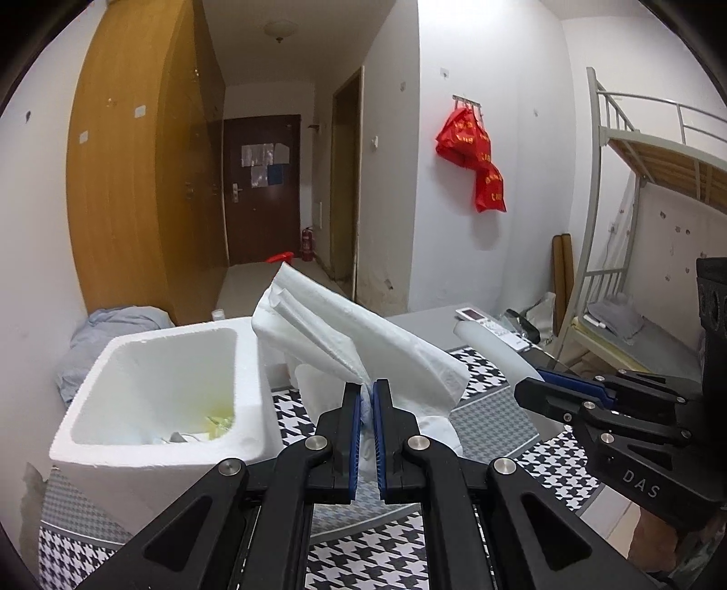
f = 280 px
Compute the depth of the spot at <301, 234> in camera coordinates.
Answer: 12.1 ft
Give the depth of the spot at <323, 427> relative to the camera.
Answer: 0.3 ft
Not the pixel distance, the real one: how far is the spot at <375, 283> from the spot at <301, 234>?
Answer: 7.2 ft
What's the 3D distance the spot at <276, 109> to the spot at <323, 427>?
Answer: 13.3 ft
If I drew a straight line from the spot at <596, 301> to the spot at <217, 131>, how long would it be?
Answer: 12.9 ft
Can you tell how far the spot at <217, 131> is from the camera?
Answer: 7.8 ft
